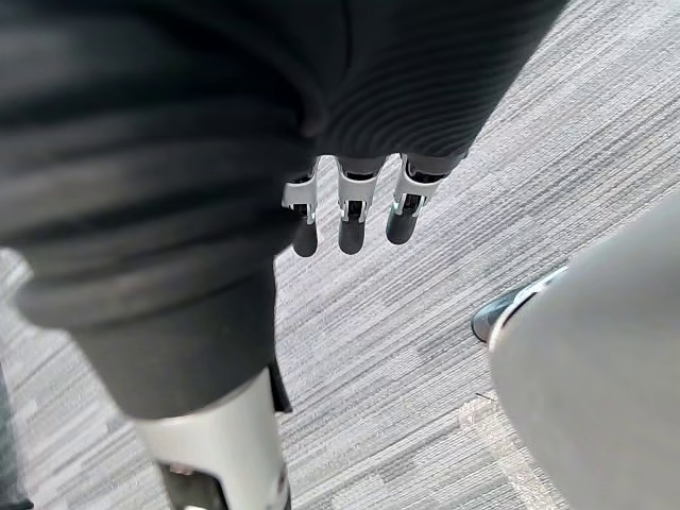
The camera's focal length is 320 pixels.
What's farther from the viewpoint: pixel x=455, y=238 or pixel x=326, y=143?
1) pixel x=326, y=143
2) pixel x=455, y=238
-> 2
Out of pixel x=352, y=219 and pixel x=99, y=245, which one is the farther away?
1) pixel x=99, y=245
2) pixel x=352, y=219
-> 2
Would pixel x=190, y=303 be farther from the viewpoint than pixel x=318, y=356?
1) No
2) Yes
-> 1
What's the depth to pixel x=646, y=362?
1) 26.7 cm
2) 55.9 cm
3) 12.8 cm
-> 3
